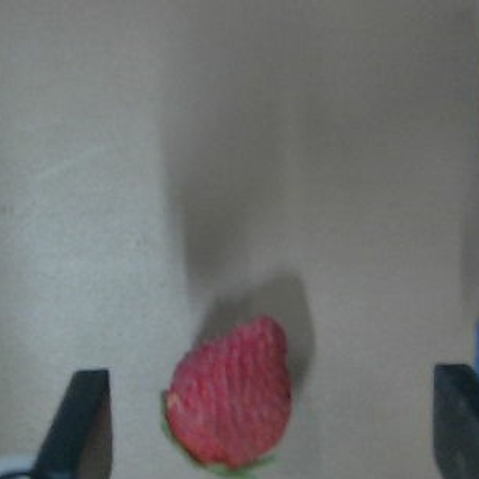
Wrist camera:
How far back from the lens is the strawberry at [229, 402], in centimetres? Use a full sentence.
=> The z-distance from the camera to the strawberry at [229, 402] is 16.0 centimetres.
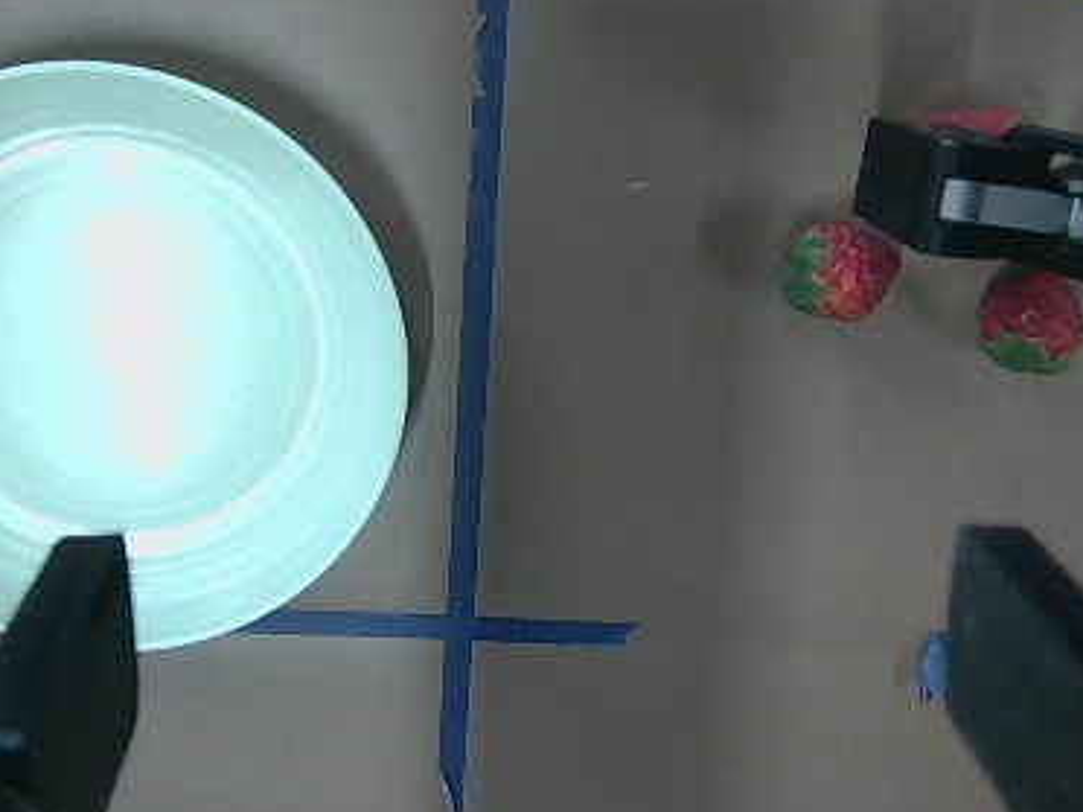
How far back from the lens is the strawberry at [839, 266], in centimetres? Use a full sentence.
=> The z-distance from the camera to the strawberry at [839, 266] is 42.0 centimetres.
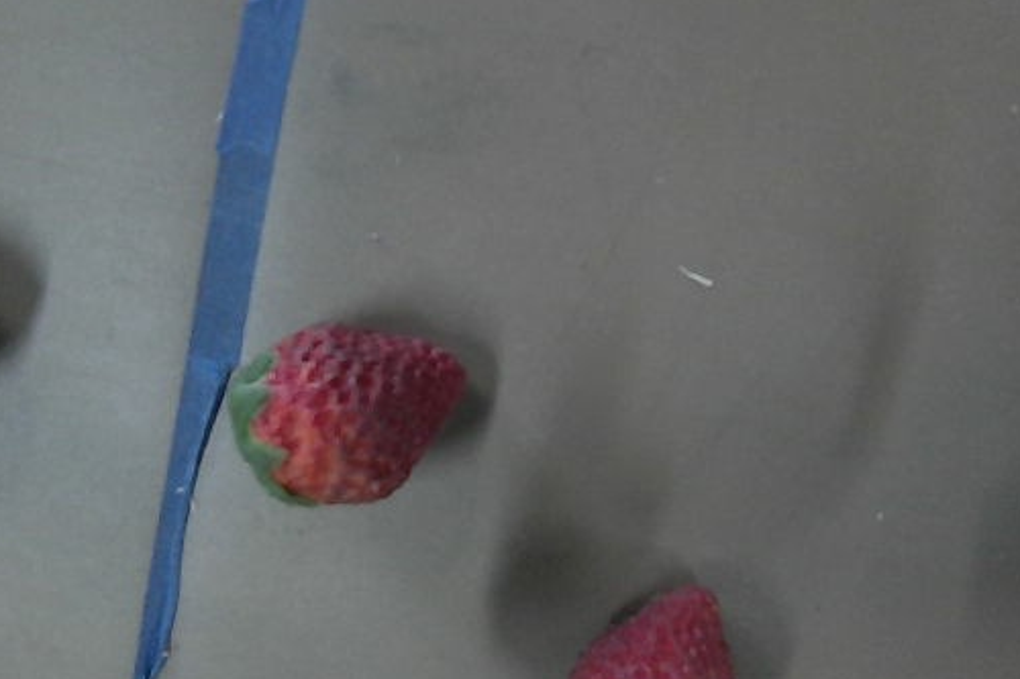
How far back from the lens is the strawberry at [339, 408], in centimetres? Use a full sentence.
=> The z-distance from the camera to the strawberry at [339, 408] is 15.1 centimetres.
